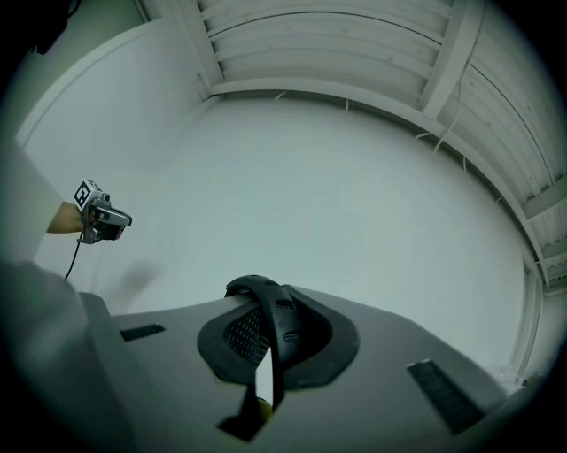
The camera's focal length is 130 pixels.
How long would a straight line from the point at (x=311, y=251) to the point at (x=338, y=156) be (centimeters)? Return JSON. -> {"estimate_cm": 50.2}
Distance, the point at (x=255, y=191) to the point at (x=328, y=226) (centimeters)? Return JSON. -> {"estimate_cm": 33.9}
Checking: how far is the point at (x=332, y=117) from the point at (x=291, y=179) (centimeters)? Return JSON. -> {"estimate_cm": 63.0}
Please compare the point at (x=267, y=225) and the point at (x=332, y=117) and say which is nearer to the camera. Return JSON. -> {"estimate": "point at (x=267, y=225)"}
